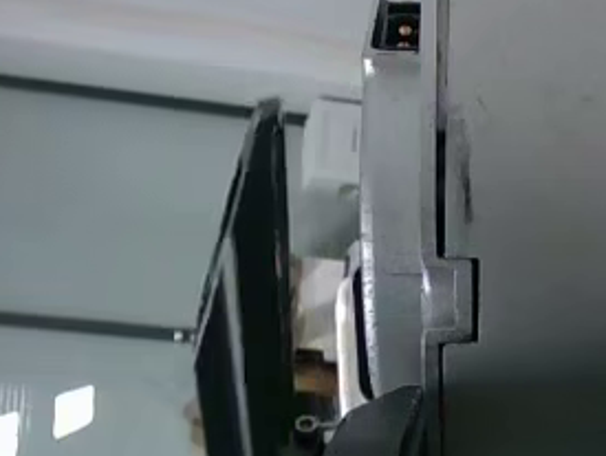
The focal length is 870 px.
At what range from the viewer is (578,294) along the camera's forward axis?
8.1 centimetres

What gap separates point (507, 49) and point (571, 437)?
0.04 m

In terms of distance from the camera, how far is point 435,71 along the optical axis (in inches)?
3.40

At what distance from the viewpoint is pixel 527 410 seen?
0.09 meters

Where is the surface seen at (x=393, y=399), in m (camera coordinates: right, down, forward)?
(0.009, 0.017, 0.086)

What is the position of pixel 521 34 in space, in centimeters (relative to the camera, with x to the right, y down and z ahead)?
(2.2, -1.9, 8.7)

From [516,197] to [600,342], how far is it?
0.02 m

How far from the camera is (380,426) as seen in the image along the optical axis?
0.08m

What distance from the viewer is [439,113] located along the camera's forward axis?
0.279 feet

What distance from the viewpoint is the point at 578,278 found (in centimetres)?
8.1

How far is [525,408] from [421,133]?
0.097ft

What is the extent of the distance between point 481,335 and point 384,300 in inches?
0.54

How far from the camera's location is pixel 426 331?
8.5 centimetres

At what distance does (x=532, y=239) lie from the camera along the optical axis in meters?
0.08

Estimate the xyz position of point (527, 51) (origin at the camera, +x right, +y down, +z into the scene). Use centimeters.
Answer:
(2.2, -1.7, 8.6)

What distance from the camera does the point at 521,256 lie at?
3.23 inches
